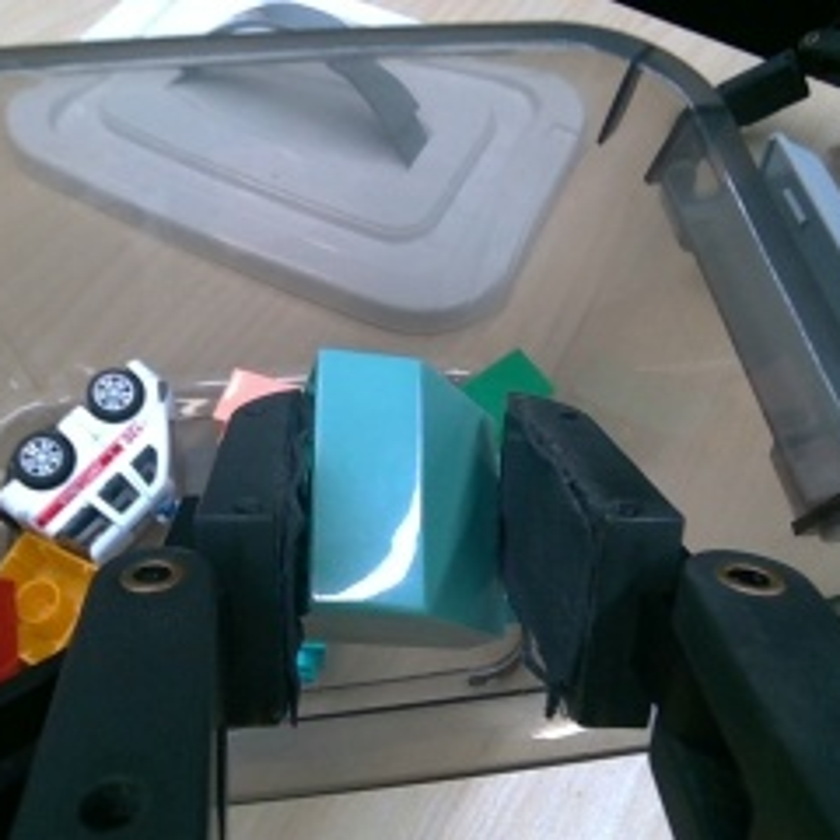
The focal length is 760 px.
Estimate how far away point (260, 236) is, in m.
0.307
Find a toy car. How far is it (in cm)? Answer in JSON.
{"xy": [89, 484], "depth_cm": 22.0}
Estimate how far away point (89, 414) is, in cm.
22.6
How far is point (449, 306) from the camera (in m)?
0.294
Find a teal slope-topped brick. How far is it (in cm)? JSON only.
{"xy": [407, 589], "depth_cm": 8.6}
